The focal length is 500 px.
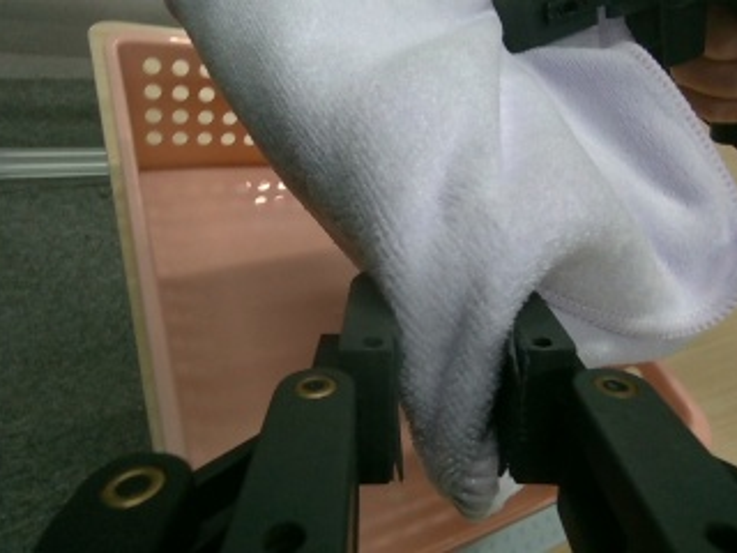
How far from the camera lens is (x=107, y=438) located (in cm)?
83.5

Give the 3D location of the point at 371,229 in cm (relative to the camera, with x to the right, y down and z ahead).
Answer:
(0.1, -0.8, 8.9)

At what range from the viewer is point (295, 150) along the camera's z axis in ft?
0.310

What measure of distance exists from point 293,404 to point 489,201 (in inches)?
1.91

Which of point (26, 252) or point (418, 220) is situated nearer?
point (418, 220)

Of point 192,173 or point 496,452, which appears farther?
point 192,173

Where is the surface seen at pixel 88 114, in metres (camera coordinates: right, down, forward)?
(-0.751, -0.437, 1.369)

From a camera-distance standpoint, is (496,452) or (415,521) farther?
(415,521)

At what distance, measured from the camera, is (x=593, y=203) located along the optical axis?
0.092 m

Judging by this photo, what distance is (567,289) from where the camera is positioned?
10.1cm

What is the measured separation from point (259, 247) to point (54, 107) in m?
1.352

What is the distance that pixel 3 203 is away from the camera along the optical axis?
42.25 inches

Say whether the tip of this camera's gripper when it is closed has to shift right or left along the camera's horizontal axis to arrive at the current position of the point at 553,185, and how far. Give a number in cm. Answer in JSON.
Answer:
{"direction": "right", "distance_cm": 2.0}

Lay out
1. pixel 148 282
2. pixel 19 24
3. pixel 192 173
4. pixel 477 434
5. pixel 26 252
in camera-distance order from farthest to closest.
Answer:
pixel 19 24
pixel 26 252
pixel 192 173
pixel 148 282
pixel 477 434

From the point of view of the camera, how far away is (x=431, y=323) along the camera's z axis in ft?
0.291

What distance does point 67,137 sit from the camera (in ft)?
4.253

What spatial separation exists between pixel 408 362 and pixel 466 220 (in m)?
0.027

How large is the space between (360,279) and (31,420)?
0.929 m

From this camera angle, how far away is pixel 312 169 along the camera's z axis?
94mm

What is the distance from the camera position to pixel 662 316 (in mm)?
116

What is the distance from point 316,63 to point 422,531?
21.5cm

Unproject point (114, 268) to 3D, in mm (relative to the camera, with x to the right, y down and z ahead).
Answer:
(-521, -17, 1046)

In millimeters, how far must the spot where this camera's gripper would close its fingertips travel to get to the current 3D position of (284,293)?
196

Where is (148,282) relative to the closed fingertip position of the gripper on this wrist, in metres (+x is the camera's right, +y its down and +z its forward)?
(-0.094, -0.005, 0.072)

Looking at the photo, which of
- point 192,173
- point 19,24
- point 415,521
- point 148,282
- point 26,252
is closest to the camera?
point 148,282

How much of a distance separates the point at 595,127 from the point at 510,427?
0.107 meters

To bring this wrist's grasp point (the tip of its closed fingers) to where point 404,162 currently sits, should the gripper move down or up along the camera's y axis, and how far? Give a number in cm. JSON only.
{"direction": "up", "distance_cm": 2.8}
